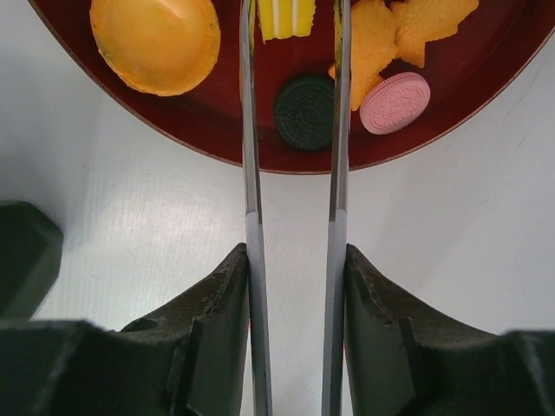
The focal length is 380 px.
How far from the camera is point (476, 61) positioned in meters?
0.226

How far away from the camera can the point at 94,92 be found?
0.234 m

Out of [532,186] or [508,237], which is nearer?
[532,186]

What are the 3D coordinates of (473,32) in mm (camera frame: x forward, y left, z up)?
(218, -119, 107)

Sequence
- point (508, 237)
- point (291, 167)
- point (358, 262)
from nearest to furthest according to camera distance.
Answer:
1. point (358, 262)
2. point (291, 167)
3. point (508, 237)

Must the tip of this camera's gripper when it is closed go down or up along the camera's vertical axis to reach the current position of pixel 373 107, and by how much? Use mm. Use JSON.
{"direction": "up", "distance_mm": 78}

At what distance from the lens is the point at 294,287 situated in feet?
1.045

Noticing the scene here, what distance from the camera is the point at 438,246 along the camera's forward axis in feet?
1.000

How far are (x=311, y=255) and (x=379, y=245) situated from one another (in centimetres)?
5.6

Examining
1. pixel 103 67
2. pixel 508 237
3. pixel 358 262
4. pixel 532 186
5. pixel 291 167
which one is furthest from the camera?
pixel 508 237

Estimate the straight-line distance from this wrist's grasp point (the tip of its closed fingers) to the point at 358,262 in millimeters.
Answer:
36

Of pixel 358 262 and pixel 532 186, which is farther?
pixel 532 186

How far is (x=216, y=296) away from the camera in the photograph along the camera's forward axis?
0.302 ft

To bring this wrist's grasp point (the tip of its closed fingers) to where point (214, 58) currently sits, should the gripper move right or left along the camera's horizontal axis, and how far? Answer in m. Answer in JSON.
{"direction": "left", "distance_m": 0.041}

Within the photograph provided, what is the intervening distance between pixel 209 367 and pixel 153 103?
0.611ft

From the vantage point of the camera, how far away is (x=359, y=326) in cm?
9.7

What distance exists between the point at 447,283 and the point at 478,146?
0.131m

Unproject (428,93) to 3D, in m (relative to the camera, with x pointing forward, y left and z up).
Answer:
(0.221, -0.092, 0.070)

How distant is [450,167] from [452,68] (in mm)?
73

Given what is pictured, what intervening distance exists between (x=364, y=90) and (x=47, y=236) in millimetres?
227

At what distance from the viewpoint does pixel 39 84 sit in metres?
0.231

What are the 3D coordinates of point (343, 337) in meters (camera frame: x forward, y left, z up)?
(0.124, -0.022, -0.043)

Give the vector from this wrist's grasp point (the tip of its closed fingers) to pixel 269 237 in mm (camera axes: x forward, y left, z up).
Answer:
(143, 14, -6)

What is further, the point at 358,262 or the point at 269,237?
the point at 269,237

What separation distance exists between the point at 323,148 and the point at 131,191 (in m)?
0.137

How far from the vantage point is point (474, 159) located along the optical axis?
0.876 feet

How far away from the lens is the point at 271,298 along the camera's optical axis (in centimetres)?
32.3
